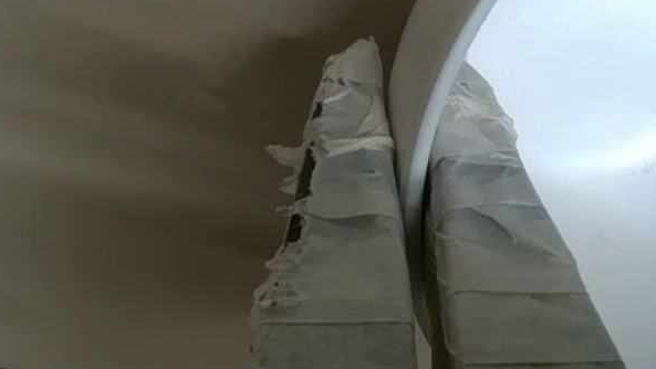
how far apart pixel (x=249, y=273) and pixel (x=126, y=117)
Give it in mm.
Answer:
Estimated: 49mm.
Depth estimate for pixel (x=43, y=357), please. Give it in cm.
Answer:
Close to 17.7cm.
